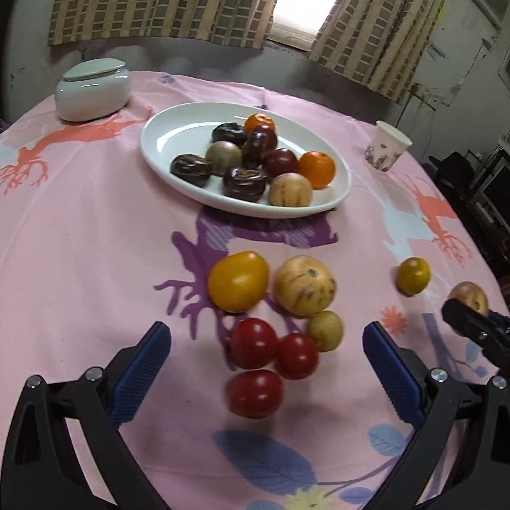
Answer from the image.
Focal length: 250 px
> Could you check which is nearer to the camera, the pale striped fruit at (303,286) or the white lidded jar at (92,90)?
the pale striped fruit
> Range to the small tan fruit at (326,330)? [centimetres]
15.8 cm
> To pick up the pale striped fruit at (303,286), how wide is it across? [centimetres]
4.4 cm
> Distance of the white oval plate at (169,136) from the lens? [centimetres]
26.3 cm
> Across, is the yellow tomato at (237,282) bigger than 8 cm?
no
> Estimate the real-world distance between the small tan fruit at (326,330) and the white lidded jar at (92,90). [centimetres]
41.5 cm
